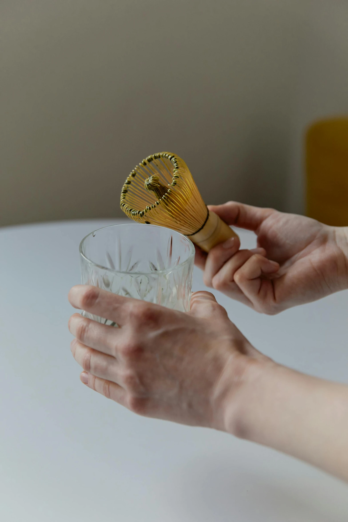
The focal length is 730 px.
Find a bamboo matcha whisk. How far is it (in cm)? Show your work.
Position in the image: (172, 200)
Endpoints: (132, 171), (225, 240)
Apparent span = √((225 − 132)² + (240 − 171)²) = 116 px
Physical span ≈ 9.4 cm
Distance from the camera = focal length × physical span ÷ apparent span = 730 × 9.4 ÷ 116 = 59.2 cm
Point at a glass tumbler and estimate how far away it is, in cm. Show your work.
Position in the image: (139, 264)
Endpoints: (80, 254), (192, 274)
Apparent span = √((192 − 80)² + (274 − 254)²) = 114 px
Physical span ≈ 8.0 cm
Distance from the camera = focal length × physical span ÷ apparent span = 730 × 8.0 ÷ 114 = 51.2 cm
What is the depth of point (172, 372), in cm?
43.8
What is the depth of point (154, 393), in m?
0.45
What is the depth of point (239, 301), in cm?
74.7
